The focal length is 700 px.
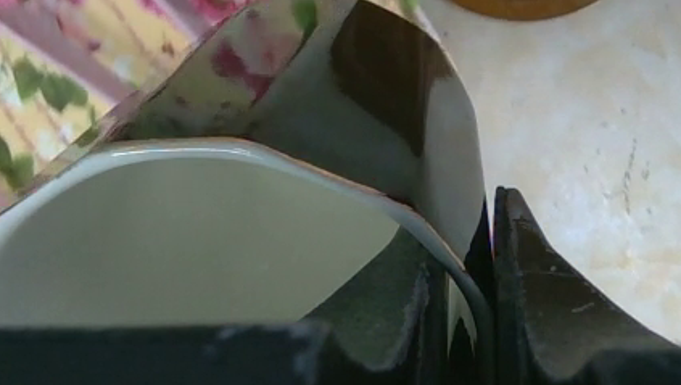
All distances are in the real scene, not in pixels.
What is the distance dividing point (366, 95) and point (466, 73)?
155 mm

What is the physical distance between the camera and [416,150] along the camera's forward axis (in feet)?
0.43

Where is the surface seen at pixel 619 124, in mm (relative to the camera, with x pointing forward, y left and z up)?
(270, -114, 27)

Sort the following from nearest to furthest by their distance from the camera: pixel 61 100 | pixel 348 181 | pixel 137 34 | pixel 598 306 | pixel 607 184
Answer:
pixel 598 306
pixel 348 181
pixel 607 184
pixel 137 34
pixel 61 100

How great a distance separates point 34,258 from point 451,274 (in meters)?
0.07

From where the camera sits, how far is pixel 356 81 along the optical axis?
14.2 centimetres

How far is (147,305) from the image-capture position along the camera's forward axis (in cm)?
15.2

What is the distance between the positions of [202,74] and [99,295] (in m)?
0.05

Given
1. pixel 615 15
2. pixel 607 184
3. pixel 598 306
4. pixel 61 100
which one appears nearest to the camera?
pixel 598 306

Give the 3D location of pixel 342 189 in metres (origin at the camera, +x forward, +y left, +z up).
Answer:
(0.109, -0.001, 0.001)

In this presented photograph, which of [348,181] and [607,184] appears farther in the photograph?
[607,184]

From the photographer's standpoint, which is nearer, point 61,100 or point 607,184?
point 607,184

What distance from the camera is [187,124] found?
0.11m

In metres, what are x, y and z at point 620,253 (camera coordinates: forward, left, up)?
(0.286, -0.120, -0.027)

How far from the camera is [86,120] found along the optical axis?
1.096 feet

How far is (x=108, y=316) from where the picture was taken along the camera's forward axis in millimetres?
146

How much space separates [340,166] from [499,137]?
0.19 metres

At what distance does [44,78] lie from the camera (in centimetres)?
33.4

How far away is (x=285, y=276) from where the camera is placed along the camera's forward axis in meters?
0.17

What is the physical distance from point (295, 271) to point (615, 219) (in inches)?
6.74

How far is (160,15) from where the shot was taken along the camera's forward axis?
0.31 metres

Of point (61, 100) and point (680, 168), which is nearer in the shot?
point (680, 168)

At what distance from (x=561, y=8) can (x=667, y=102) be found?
0.193ft
